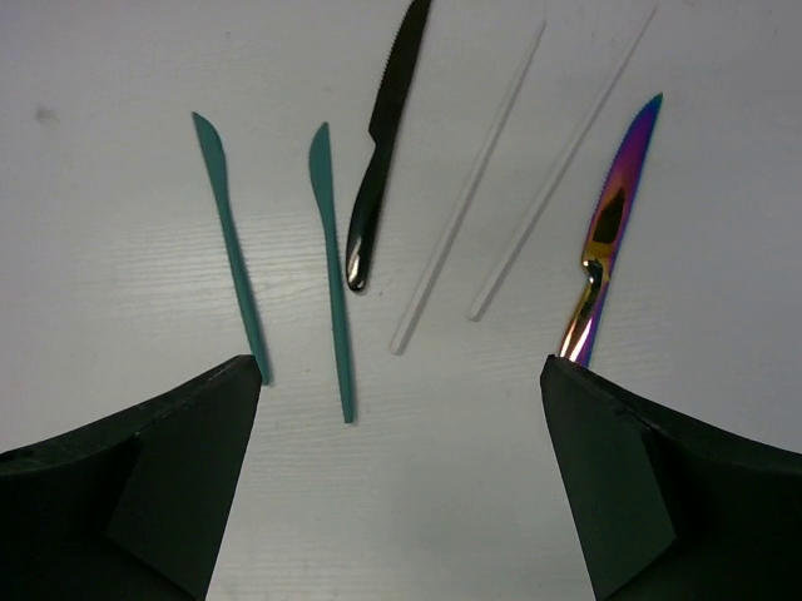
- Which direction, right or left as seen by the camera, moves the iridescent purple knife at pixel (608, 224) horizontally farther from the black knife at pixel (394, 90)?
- Right
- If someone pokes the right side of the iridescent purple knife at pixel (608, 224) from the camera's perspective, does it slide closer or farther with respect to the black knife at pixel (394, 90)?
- Closer
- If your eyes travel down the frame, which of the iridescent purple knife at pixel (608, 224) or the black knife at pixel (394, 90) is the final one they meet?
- The iridescent purple knife
